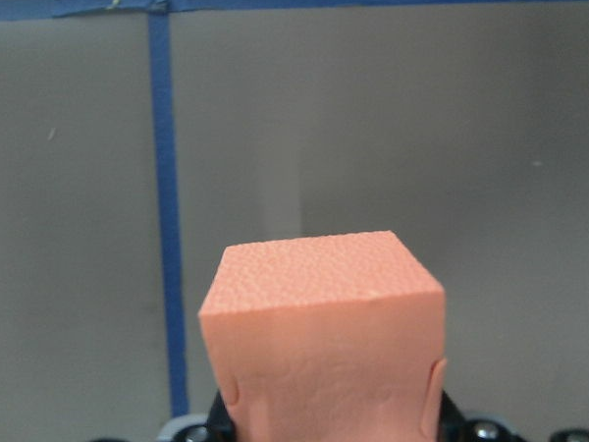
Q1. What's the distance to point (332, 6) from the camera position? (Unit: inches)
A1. The depth is 8.1 inches.

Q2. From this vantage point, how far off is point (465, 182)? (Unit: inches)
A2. Estimated at 8.4 inches.

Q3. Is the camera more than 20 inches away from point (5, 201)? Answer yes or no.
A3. no

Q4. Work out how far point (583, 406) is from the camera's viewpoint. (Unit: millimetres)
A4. Approximately 226 millimetres.

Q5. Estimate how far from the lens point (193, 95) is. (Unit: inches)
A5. Maybe 8.4 inches.

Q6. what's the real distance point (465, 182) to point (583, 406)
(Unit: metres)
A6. Estimated: 0.128 metres.

